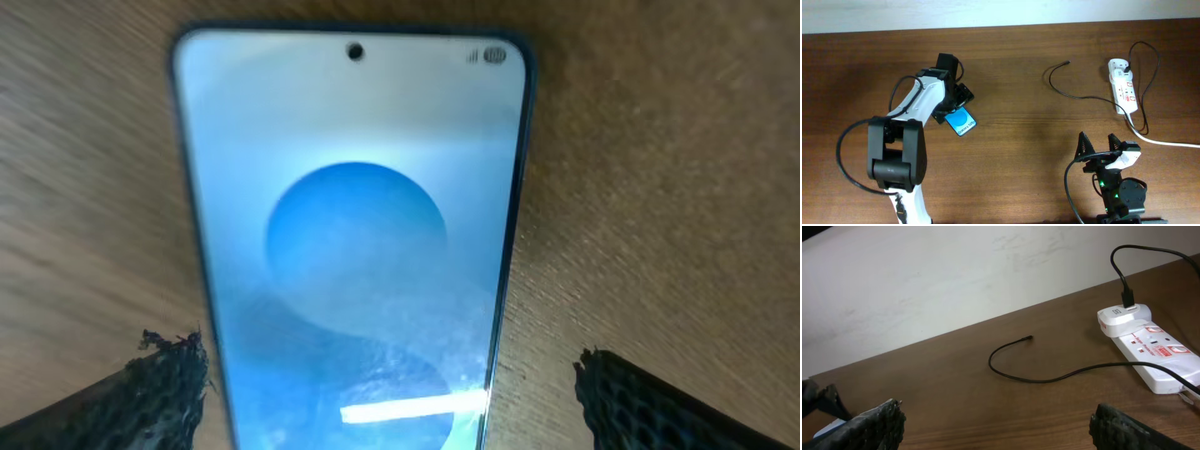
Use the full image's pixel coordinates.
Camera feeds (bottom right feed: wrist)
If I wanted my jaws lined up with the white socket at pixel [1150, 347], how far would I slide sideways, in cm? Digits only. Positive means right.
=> +21.2
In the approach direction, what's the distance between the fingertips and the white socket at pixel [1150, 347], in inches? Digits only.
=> 7.1
